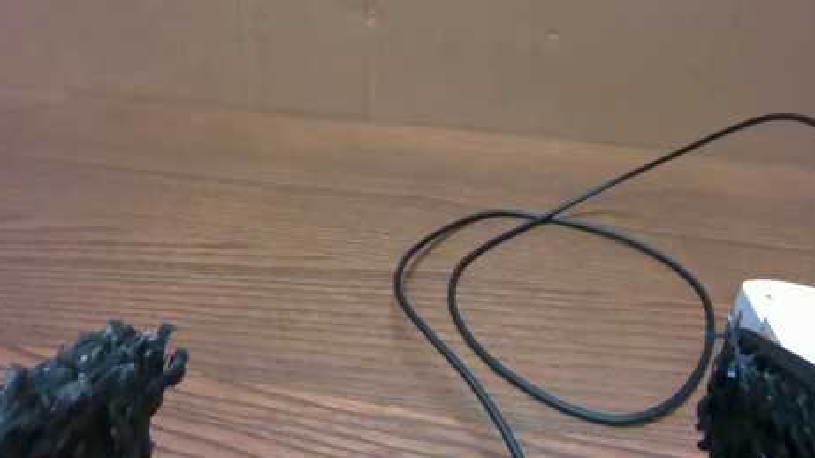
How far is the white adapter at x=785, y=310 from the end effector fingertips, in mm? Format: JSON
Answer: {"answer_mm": 291}
